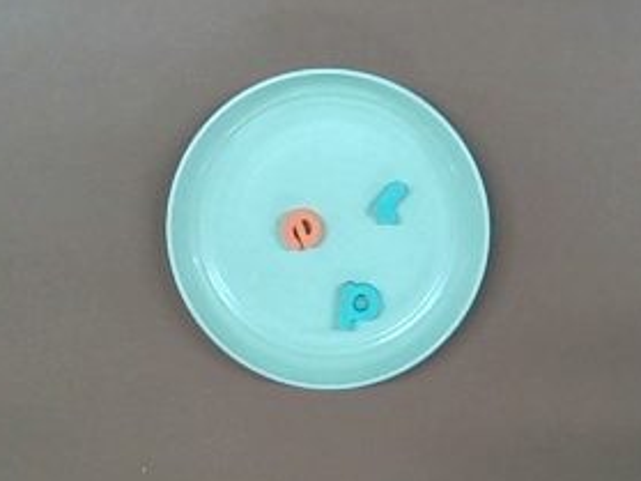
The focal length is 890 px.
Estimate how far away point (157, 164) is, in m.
0.569
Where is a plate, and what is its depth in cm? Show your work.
Position in the image: (327, 208)
Edges: (166, 228), (488, 228)
Size in pixels = 488 - 166 = 322 px
True size: about 19.8 cm
Distance = focal length * true size / size in pixels = 890 * 19.8 / 322 = 54.7 cm
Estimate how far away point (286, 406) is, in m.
0.595
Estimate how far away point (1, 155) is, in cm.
57.2
